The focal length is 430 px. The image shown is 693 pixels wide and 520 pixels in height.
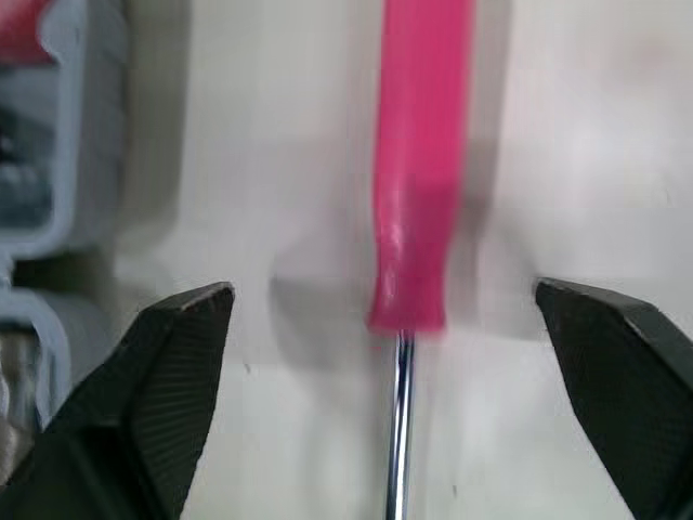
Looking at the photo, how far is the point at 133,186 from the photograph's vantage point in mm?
115

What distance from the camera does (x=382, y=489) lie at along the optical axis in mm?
107

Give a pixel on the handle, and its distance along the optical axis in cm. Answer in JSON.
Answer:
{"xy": [417, 196], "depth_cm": 9.2}

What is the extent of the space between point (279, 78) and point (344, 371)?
0.255 ft

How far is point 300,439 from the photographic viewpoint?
108 millimetres

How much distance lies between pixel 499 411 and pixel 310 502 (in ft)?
0.175

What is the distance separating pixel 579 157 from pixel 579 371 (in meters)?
0.051

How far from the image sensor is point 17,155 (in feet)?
0.357

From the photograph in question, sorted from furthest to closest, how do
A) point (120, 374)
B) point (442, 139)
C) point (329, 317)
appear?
point (329, 317), point (442, 139), point (120, 374)

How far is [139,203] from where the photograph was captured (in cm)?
11.5

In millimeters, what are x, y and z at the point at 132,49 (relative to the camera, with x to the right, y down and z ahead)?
(-59, -58, 115)

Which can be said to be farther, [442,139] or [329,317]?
[329,317]

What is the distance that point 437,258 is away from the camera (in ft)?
0.308

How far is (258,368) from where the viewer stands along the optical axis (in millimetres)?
111

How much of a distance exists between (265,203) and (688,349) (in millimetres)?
92

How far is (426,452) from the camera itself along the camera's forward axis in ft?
0.340

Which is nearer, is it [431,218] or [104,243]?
[431,218]

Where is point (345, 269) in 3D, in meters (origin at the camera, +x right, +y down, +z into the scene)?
(0.000, 0.002, 0.109)
